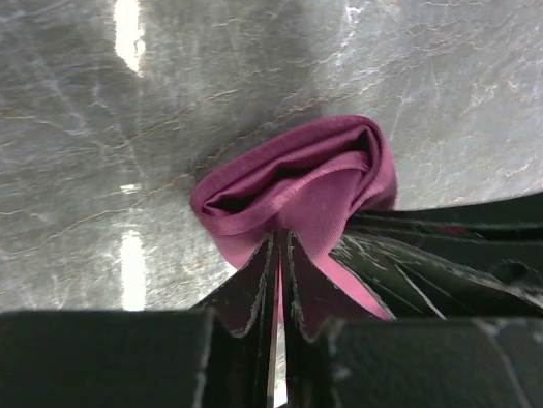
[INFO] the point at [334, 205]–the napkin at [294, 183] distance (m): 0.018
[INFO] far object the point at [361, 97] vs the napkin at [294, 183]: point at [361, 97]
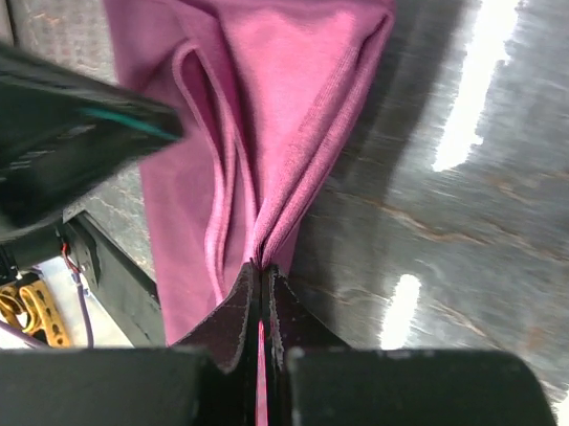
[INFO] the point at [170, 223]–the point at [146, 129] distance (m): 0.091
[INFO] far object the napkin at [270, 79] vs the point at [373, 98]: napkin at [270, 79]
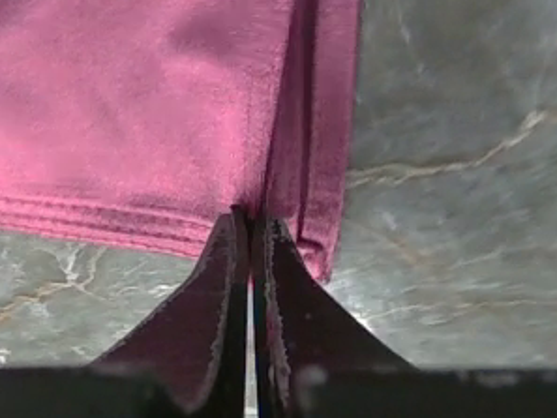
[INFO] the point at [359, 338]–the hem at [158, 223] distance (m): 0.087
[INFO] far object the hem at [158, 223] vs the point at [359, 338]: hem at [158, 223]
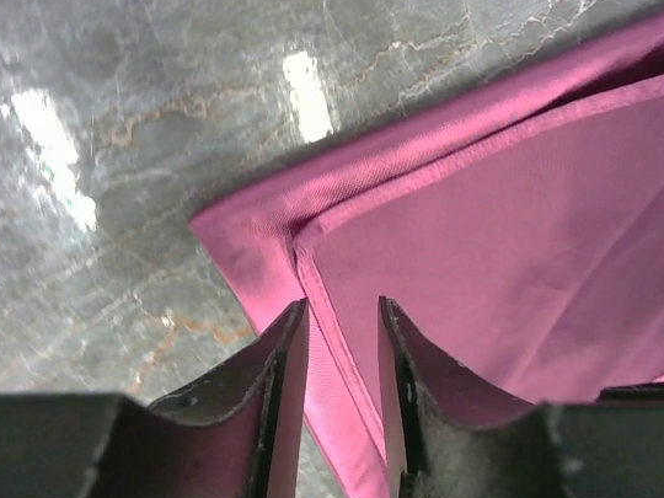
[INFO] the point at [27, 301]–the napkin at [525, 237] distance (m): 0.194
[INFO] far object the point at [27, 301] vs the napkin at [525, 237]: napkin at [525, 237]
